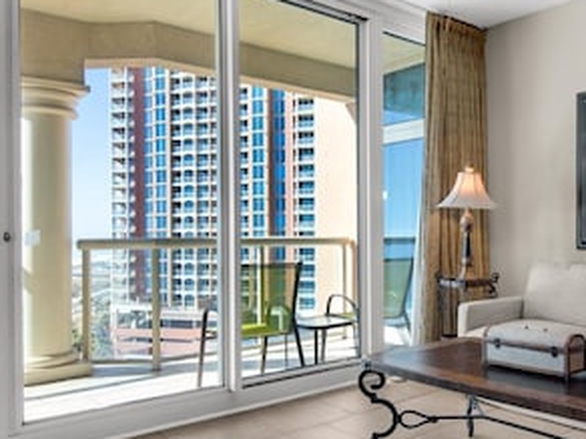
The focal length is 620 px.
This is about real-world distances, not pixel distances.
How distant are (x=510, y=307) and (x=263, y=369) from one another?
1732mm

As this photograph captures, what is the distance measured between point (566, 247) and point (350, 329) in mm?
1708

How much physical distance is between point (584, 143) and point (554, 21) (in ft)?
3.18

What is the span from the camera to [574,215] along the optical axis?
14.0 ft

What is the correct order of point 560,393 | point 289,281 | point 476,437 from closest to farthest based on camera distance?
point 560,393, point 476,437, point 289,281

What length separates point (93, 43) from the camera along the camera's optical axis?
13.7ft

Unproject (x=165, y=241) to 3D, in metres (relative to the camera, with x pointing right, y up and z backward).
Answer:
(-0.83, -0.16, -4.25)

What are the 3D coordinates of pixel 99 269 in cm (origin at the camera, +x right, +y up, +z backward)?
(-126, -35, -426)

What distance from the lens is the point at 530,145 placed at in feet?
15.1

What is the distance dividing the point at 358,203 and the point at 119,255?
1.69 metres

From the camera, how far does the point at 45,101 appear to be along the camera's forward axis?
409 cm

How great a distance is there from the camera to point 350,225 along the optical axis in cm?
467

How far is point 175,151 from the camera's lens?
4.07m

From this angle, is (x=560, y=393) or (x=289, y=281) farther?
(x=289, y=281)

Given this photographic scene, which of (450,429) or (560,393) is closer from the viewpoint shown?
(560,393)

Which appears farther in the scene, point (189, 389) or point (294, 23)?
point (294, 23)

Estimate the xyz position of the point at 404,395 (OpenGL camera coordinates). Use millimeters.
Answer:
(734, -1155, -3908)

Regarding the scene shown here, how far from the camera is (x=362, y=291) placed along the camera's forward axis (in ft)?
14.7

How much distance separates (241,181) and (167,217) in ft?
2.14

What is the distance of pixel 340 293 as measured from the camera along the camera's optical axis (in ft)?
15.6

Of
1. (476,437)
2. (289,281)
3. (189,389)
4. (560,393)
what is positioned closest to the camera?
(560,393)

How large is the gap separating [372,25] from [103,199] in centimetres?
222

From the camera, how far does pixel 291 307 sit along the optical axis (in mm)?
4366
